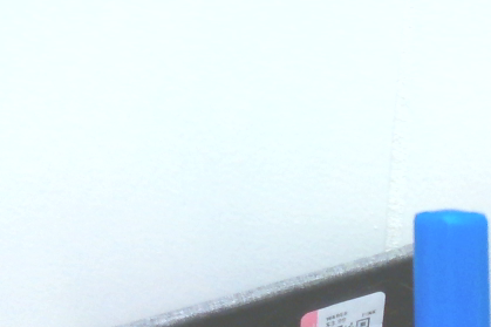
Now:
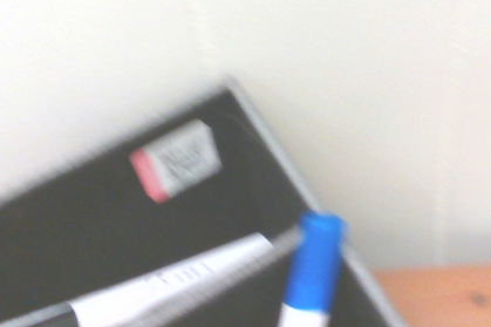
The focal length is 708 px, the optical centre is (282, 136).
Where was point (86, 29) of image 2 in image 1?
[286, 162]
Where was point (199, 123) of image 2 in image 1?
[379, 294]
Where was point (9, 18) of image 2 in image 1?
[214, 133]
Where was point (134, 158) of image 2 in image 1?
[300, 316]
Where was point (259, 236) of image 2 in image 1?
out of view
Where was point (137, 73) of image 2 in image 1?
[320, 222]
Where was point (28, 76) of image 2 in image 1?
[205, 199]
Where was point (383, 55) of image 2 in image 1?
out of view
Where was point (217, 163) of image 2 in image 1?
out of view
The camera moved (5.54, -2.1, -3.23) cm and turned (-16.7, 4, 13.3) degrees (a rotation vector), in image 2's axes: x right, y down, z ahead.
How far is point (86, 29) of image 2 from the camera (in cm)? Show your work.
Match in image 1: (286, 162)
Lens distortion: small
Without the rotation = (286, 162) rotated by (16.7, -4, -13.3) degrees = (217, -42)
Parallax in x = 217 - 86 = 131 px
Pixels from centre = 217 - 282 = -65 px
Depth = (focal length × move right - pixels from centre × move ahead) / parallax = (708 × 5.54 - (-65) × (-3.23)) / 131 = (3922.32 - 209.95) / 131 = 3712.37 / 131 = 28.3 cm
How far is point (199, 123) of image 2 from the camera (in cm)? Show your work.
Match in image 1: (379, 294)
Lens distortion: small
Without the rotation = (379, 294) rotated by (16.7, -4, -13.3) degrees = (337, 66)
Parallax in x = 337 - 199 = 138 px
Pixels from centre = 337 - 282 = 55 px
Depth = (focal length × move right - pixels from centre × move ahead) / parallax = (708 × 5.54 - 55 × (-3.23)) / 138 = (3922.32 - (-177.65)) / 138 = 4099.97 / 138 = 29.7 cm
